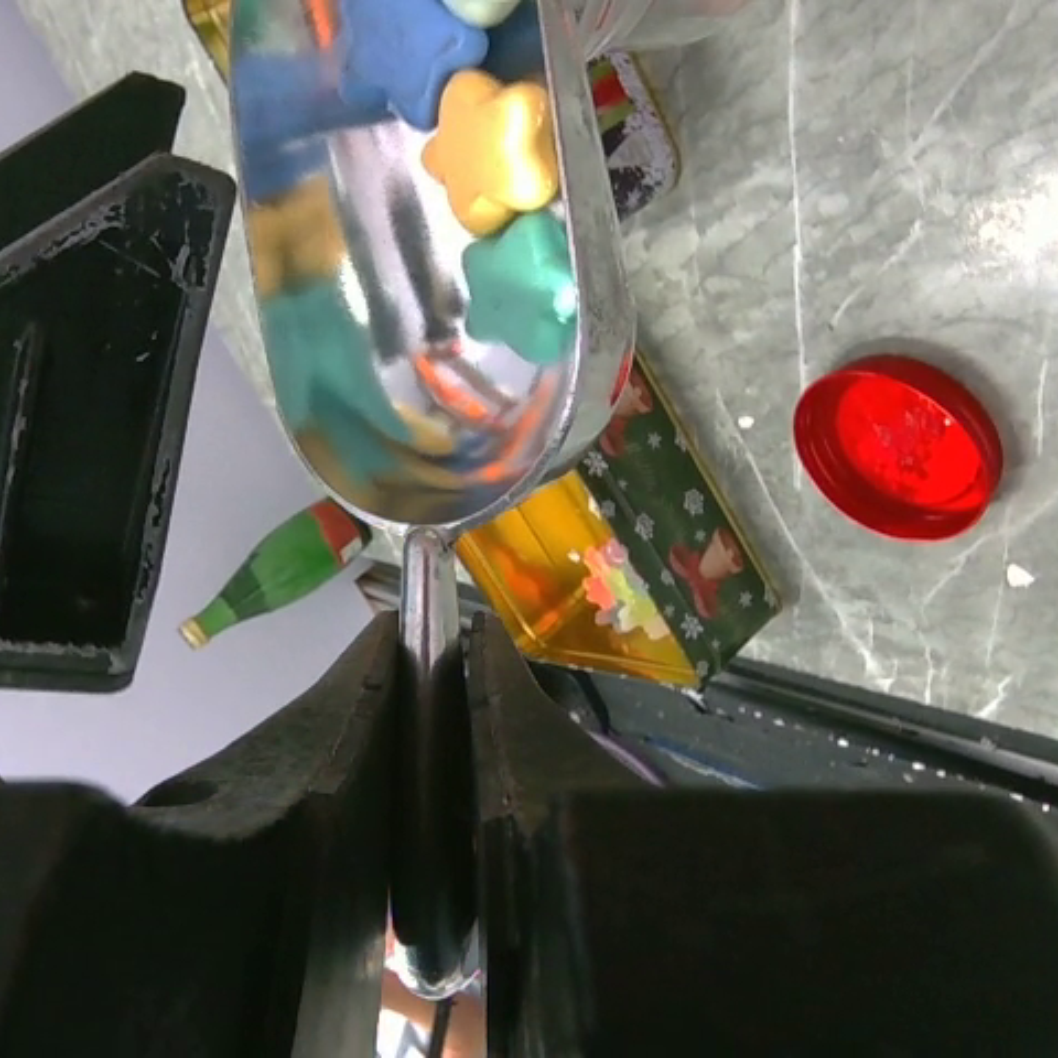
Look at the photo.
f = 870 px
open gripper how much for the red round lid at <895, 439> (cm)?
Just about 6 centimeters.
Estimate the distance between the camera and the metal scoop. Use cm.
Approximately 14 centimeters.
